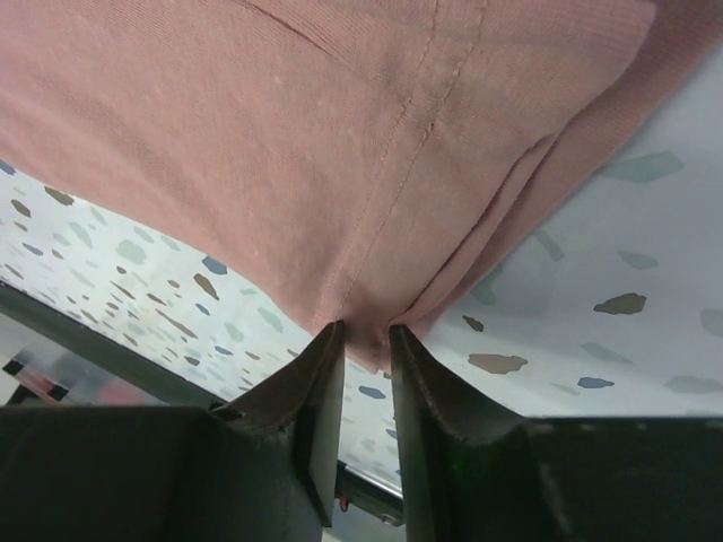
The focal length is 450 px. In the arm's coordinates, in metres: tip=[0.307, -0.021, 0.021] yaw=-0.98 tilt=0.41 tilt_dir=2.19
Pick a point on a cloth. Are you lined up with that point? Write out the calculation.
Cloth: at (359, 153)
Where the gripper would land: (368, 327)
Gap right in the image ≈ -0.004 m
Gap up in the image ≈ 0.064 m
Image right, in the arm's axes = (cos(yaw), sin(yaw)) = (cos(-0.98), sin(-0.98)) = (0.557, -0.830)
Image up, in the arm's axes = (-sin(yaw), cos(yaw)) = (0.830, 0.557)
Move = gap right × image right + gap up × image up = -0.004 × (0.557, -0.830) + 0.064 × (0.830, 0.557) = (0.051, 0.039) m
Goal = tip + move = (0.307, -0.021) + (0.051, 0.039) = (0.358, 0.018) m
Distance to move = √(0.051² + 0.039²) = 0.064 m
Lined up (within 0.02 m)? 0.064 ≥ 0.02, so no
